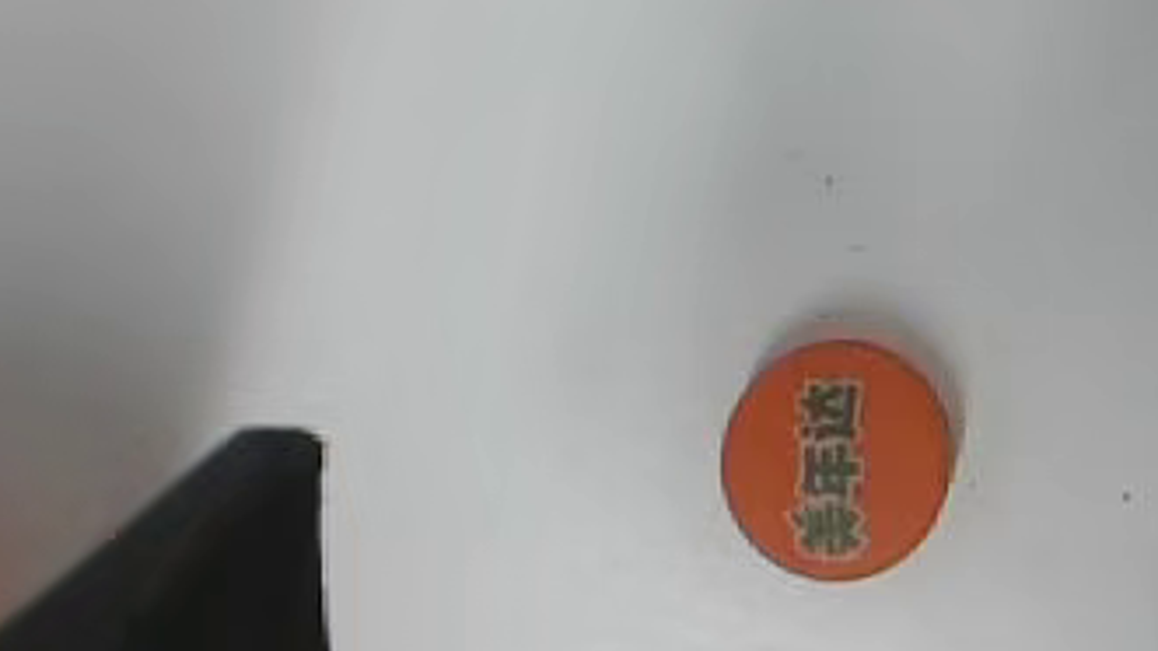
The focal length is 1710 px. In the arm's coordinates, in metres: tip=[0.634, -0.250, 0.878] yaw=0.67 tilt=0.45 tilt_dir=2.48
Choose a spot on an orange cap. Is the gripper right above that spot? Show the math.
Orange cap: pixel (837, 442)
Where the gripper would land: (844, 415)
Offset right in the picture ≈ -0.001 m
Offset up in the picture ≈ -0.003 m
Picture right, in the arm's axes = (cos(yaw), sin(yaw)) = (cos(0.67), sin(0.67)) = (0.784, 0.621)
Picture up, in the arm's axes = (-sin(yaw), cos(yaw)) = (-0.621, 0.784)
Move = offset right × picture right + offset up × picture up = -0.001 × (0.784, 0.621) + (-0.003) × (-0.621, 0.784) = (0.001, -0.003) m
Target = tip + move = (0.634, -0.250) + (0.001, -0.003) = (0.635, -0.253) m
Length of the move = √(0.001² + (-0.003)²) = 0.003 m
Lined up (within 0.02 m)? 0.003 < 0.02, so yes
